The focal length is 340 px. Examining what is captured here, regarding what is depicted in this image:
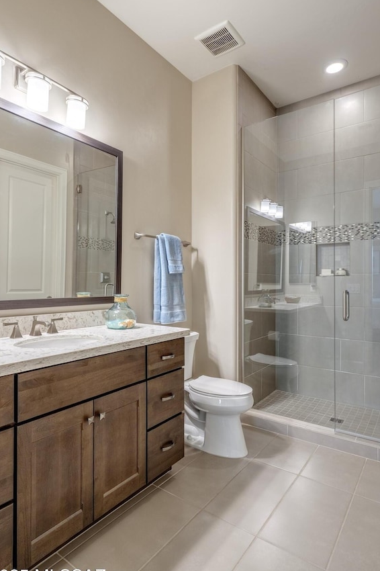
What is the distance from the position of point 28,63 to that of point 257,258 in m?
1.98

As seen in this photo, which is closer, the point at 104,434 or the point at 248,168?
the point at 104,434

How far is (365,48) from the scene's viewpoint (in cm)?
241

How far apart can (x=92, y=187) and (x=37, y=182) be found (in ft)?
1.12

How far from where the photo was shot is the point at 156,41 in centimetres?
238

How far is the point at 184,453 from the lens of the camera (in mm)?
2140

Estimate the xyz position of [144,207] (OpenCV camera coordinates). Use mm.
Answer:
(-323, -548, 2362)

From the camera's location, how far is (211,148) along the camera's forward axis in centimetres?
275

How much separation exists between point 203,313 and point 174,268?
0.59 meters

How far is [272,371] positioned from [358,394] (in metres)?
0.69

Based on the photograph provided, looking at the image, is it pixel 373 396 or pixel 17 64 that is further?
pixel 373 396

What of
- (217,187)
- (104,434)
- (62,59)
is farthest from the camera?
(217,187)

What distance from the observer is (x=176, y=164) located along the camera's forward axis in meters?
2.68

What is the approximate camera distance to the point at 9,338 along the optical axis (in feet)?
5.01

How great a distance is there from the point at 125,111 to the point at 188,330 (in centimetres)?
149

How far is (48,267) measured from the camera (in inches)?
68.5

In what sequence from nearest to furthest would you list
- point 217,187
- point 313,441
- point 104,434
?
point 104,434 < point 313,441 < point 217,187

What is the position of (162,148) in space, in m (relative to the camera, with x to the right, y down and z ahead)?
(-0.21, -1.03, 2.53)

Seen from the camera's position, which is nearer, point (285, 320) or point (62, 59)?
point (62, 59)

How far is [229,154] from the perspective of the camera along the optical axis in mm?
2648

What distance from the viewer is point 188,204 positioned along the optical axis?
9.25ft

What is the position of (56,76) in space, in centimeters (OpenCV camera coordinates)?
(-71, -111, 179)

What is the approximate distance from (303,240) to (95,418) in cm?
223
